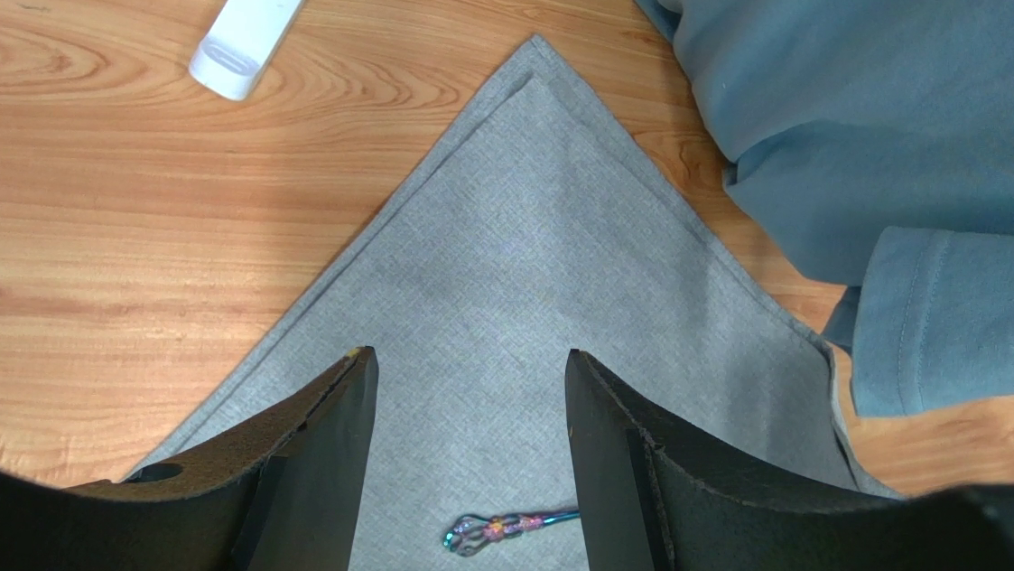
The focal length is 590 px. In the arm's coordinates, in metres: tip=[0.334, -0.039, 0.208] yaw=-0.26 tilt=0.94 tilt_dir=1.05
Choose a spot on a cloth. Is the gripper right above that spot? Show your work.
Cloth: at (534, 253)
Spot straight below the gripper: (358, 328)
Gap right in the picture ≈ 0.111 m
Gap up in the picture ≈ 0.047 m
Picture right, in the arm's axes = (cos(yaw), sin(yaw)) = (cos(-0.26), sin(-0.26)) = (0.966, -0.257)
Picture up, in the arm's axes = (-sin(yaw), cos(yaw)) = (0.257, 0.966)
Move = gap right × picture right + gap up × picture up = 0.111 × (0.966, -0.257) + 0.047 × (0.257, 0.966) = (0.119, 0.017) m
Goal = tip + move = (0.334, -0.039) + (0.119, 0.017) = (0.453, -0.022) m
Distance to move = √(0.119² + 0.017²) = 0.120 m
Lined up (within 0.02 m)? 0.120 ≥ 0.02, so no
